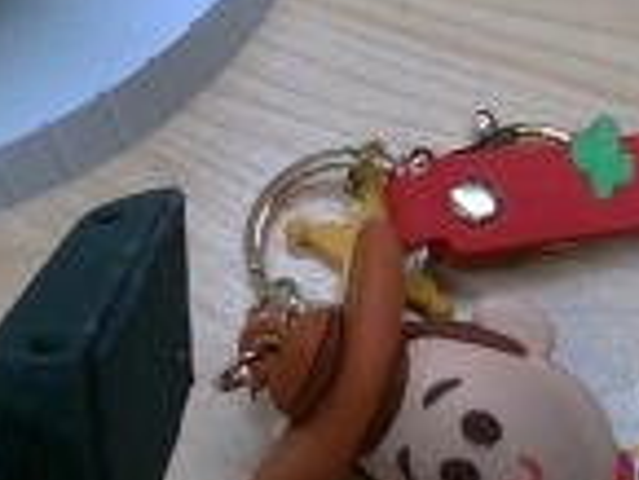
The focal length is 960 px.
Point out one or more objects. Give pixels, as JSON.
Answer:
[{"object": "key ring", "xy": [473, 433]}]

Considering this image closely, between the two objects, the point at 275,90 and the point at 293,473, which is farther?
the point at 275,90

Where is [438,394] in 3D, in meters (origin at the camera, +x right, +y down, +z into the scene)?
(0.014, 0.019, 0.116)

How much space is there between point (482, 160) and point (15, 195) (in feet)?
0.25

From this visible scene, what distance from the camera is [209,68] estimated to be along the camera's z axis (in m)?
0.17

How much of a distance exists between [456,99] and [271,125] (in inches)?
1.29

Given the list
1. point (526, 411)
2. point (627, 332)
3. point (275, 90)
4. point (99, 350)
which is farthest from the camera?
point (275, 90)

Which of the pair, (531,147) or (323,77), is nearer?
(531,147)

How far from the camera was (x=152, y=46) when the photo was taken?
6.27 inches

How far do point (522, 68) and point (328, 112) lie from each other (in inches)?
1.42

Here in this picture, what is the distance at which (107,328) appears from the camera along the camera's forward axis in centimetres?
7.7

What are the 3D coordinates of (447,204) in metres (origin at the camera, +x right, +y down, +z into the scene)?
(0.020, -0.005, 0.145)

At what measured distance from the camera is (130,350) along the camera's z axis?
81mm

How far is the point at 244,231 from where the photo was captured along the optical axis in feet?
0.52

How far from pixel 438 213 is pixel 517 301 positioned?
0.059 ft

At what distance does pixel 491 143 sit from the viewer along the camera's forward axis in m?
0.16

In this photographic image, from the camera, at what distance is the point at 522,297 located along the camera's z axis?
0.15 m

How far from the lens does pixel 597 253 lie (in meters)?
0.15
